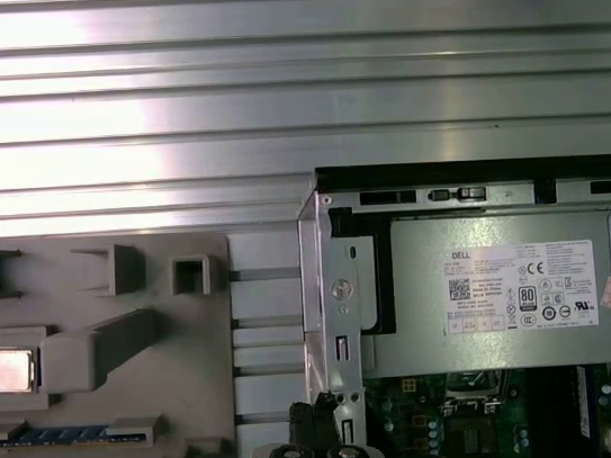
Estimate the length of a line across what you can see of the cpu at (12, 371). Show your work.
True span ≈ 3.4 cm
Opposite edges: (12, 349), (12, 392)
Apparent span = 392 − 349 = 43 px
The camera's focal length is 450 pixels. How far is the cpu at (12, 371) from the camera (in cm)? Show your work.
Depth = focal length × true span ÷ apparent span = 450 × 3.4 ÷ 43 = 35.6 cm
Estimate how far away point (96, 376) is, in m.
0.229
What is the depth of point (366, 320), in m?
0.206
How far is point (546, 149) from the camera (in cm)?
38.5
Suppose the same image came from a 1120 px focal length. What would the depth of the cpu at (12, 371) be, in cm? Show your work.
Depth = focal length × true span ÷ apparent span = 1120 × 3.4 ÷ 43 = 88.6 cm
